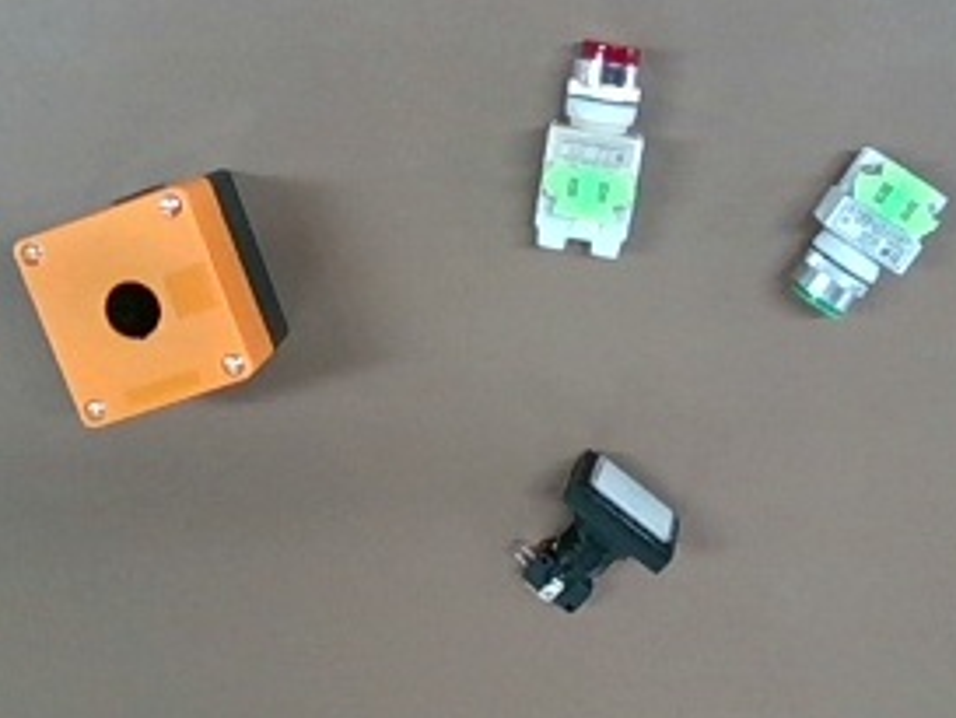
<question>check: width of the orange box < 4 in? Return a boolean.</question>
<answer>true</answer>
